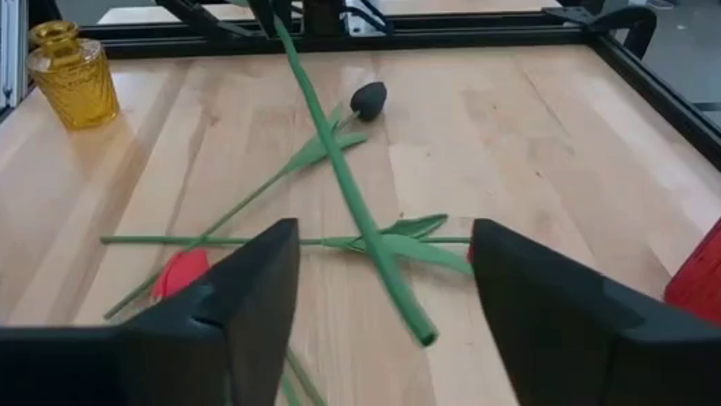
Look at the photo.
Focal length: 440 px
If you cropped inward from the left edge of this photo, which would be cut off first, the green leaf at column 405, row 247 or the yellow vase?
the yellow vase

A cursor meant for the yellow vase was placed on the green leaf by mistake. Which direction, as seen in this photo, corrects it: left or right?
left

